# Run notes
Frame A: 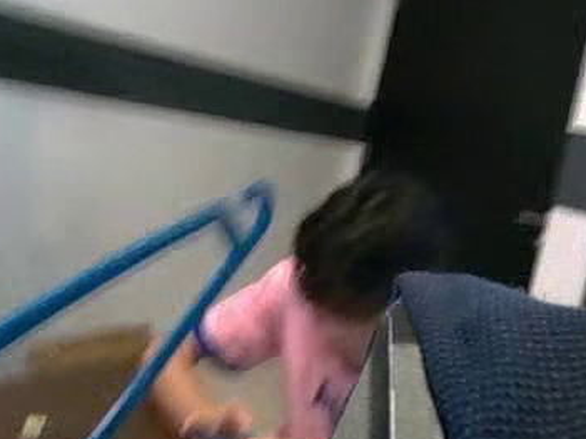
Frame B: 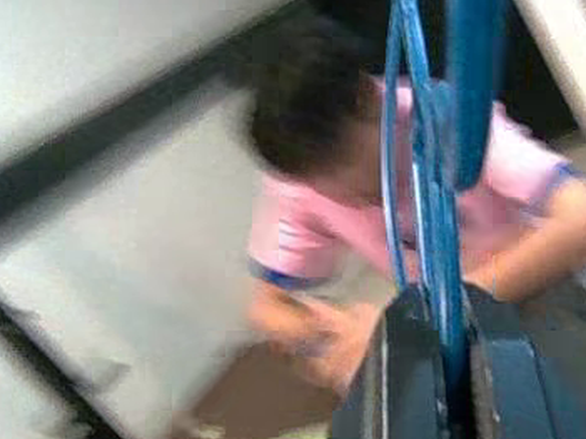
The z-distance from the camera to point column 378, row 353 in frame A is 8.4 centimeters.
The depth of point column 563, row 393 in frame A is 6.6 centimeters.
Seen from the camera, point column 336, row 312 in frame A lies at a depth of 89.1 centimeters.
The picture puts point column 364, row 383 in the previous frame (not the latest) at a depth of 8.1 centimeters.
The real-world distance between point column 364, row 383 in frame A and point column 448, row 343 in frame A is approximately 1.1 centimeters.
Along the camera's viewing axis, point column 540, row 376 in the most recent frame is 7.6 centimeters out.
